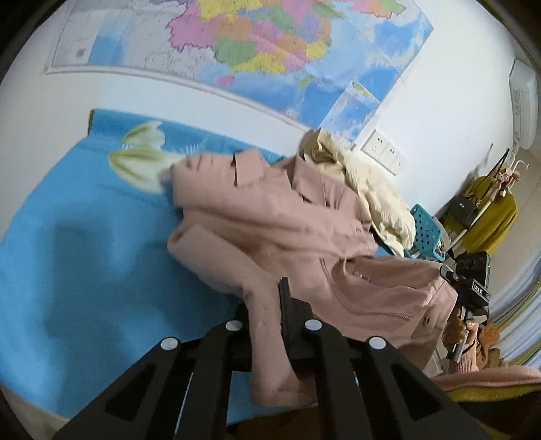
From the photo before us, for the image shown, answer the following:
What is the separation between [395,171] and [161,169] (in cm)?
77.3

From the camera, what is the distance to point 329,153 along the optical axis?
0.503m

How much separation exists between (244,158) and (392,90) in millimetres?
500

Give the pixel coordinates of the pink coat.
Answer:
[271, 220]

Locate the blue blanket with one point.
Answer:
(85,254)

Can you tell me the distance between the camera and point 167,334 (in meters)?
0.168

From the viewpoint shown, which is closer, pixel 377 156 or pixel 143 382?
pixel 143 382

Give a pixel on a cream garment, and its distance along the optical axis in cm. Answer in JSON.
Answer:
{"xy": [372, 190], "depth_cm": 49.9}

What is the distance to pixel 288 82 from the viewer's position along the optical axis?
0.395 metres

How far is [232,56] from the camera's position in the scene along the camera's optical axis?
321 millimetres

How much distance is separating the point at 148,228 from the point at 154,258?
0.049 m

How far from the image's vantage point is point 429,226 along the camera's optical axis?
0.802 meters

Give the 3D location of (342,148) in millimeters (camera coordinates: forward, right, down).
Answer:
(492, 189, -221)

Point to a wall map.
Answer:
[254, 51]

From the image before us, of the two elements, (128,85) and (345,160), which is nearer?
(128,85)

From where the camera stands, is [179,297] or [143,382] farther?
[179,297]

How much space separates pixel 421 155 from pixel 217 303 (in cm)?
90.1

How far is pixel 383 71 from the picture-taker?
0.387 m

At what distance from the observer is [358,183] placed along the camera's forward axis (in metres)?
0.484

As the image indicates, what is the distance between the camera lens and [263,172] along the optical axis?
0.422m

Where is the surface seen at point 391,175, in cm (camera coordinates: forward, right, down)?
(69.3, 47.3, -22.4)
